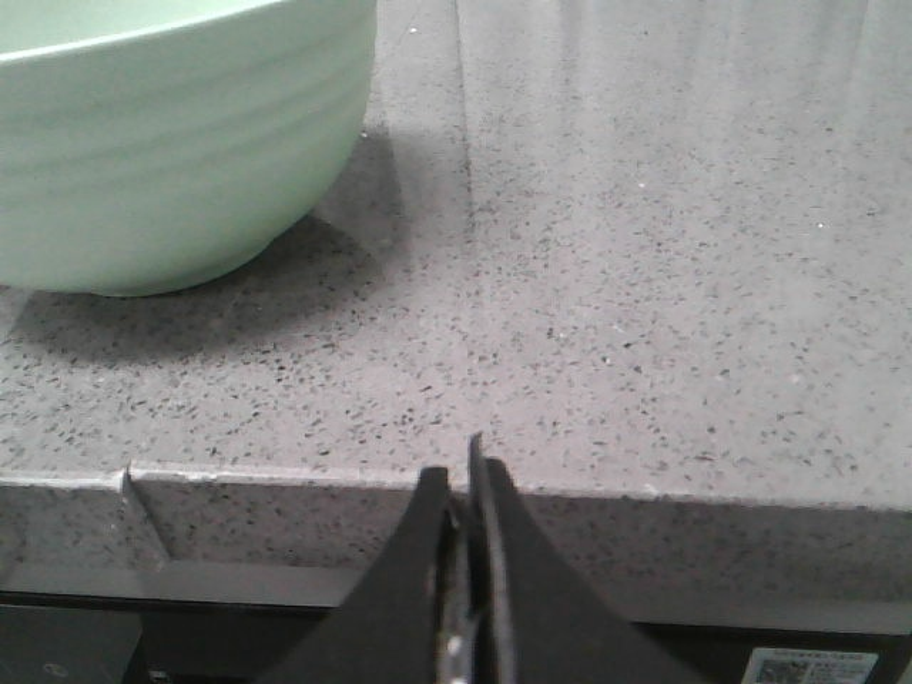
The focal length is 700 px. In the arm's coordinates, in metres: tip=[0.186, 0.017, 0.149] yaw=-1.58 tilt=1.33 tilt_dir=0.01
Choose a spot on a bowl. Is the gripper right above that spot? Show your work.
Bowl: pixel (175, 128)
Where the gripper would land: (489, 654)
Error right in the image ≈ -0.069 m
Error up in the image ≈ 0.098 m
Image right, in the arm's axes = (cos(yaw), sin(yaw)) = (cos(-1.58), sin(-1.58)) = (-0.009, -1.000)
Image up, in the arm's axes = (-sin(yaw), cos(yaw)) = (1.000, -0.009)
Move = error right × image right + error up × image up = -0.069 × (-0.009, -1.000) + 0.098 × (1.000, -0.009) = (0.099, 0.068) m
Goal = tip + move = (0.186, 0.017) + (0.099, 0.068) = (0.285, 0.085) m
Length of the move = √(0.099² + 0.068²) = 0.120 m
Lined up (within 0.02 m)? 0.120 ≥ 0.02, so no
